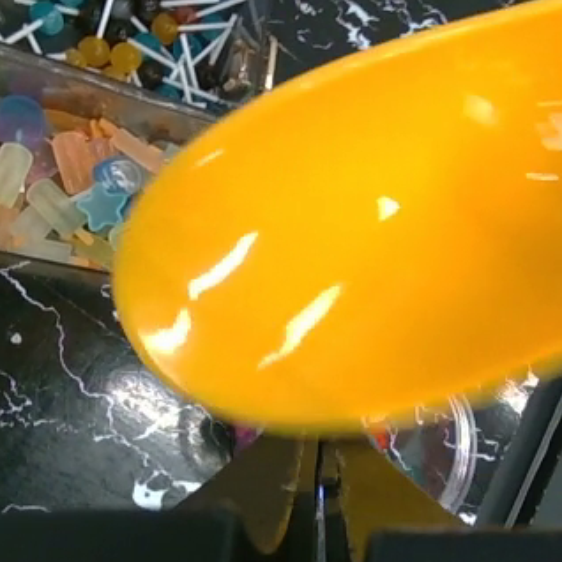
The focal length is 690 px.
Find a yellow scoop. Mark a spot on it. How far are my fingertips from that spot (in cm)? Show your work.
Where the fingertips would meet: at (322, 403), depth: about 14.9 cm
Yellow scoop: at (483, 197), depth: about 12.4 cm
Ahead = object depth - fingertip depth = 12.4 - 14.9 = -2.5 cm
Right of the fingertips: about 2.9 cm
Down from the fingertips: about -4.0 cm
Total distance = sqrt(ahead^2 + right^2 + down^2) = sqrt((-2.5)^2 + 2.9^2 + (-4.0)^2) = 5.5 cm
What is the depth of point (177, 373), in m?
0.104
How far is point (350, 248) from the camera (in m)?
0.116
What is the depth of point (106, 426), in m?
0.336
